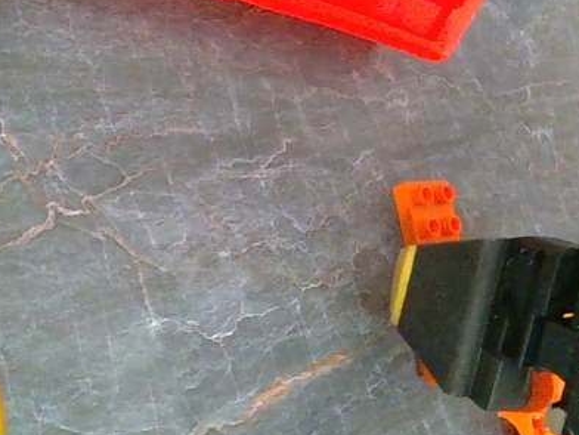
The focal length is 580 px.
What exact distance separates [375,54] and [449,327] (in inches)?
6.26

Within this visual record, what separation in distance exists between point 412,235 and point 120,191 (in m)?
0.143

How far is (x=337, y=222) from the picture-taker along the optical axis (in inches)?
10.58

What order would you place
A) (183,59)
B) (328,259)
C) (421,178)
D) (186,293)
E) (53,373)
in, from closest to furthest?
(53,373), (186,293), (183,59), (328,259), (421,178)

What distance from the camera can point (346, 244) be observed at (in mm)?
269

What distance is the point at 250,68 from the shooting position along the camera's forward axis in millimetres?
259

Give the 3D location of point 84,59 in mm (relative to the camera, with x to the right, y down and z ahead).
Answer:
(-78, -60, 215)

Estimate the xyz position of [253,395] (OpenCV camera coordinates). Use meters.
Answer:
(-0.014, 0.068, 0.226)

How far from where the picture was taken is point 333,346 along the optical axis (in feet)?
0.827

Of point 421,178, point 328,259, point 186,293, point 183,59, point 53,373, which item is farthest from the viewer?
point 421,178

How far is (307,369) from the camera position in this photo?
0.243m

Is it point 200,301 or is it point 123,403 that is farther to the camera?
point 200,301

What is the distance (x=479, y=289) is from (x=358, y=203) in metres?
0.086

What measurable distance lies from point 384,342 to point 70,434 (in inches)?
5.53

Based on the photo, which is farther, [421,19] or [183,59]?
[421,19]

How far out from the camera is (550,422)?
20.0cm

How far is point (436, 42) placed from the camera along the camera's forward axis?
0.283m

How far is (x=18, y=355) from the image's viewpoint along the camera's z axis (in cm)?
18.2

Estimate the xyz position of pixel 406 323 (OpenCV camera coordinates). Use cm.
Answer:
(4.6, 4.2, 23.4)

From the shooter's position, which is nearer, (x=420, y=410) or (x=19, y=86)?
(x=19, y=86)

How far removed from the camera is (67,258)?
0.197 metres

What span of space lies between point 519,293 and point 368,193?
3.85 inches

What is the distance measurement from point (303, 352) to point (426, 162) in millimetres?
129
